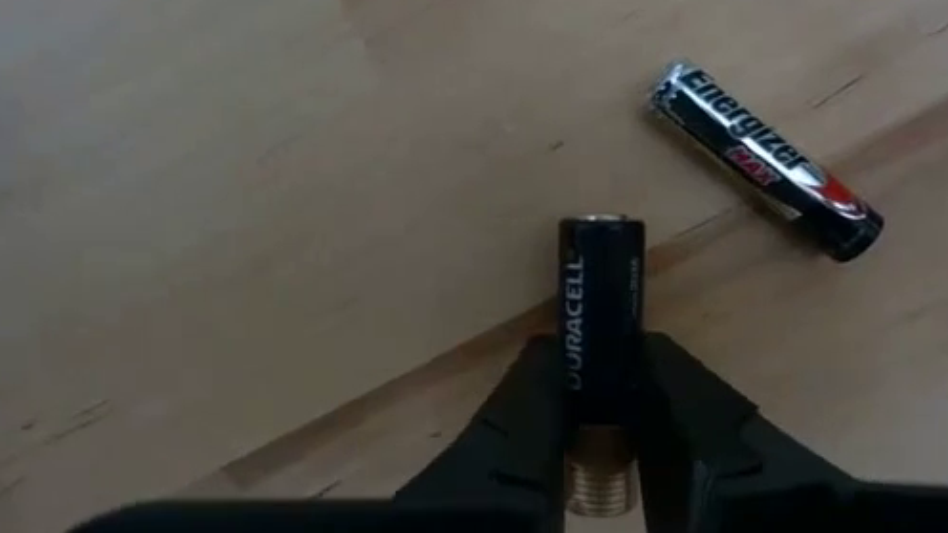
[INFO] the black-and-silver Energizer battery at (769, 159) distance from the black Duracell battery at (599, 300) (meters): 0.03
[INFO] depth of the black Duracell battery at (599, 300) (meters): 0.10
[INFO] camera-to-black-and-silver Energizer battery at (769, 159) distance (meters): 0.10
